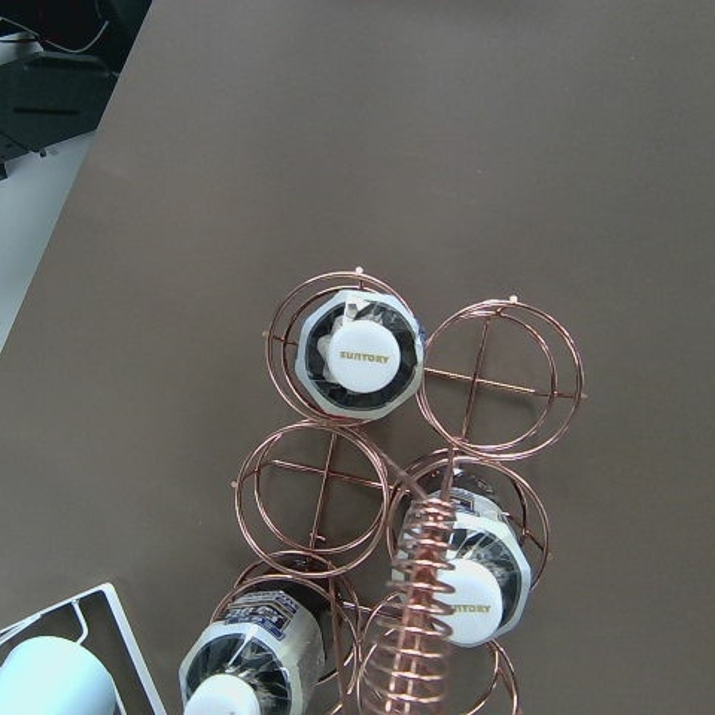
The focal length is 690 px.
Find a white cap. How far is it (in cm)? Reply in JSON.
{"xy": [222, 693], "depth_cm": 31.2}
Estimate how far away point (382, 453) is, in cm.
49.4
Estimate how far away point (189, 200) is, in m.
0.53
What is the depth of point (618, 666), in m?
0.47
